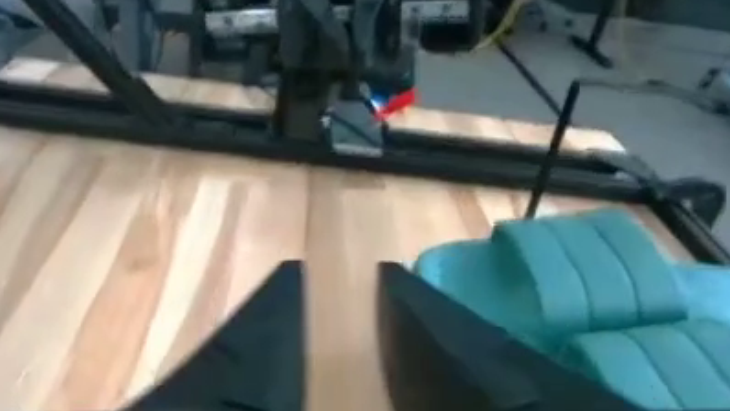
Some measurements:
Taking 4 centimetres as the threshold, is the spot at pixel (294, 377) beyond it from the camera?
yes
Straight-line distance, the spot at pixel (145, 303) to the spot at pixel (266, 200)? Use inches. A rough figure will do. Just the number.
6
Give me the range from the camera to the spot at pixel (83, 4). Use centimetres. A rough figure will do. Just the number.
152
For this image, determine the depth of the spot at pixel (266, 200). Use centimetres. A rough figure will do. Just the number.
52
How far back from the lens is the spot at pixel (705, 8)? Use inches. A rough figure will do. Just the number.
185
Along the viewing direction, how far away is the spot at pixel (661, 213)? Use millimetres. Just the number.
624
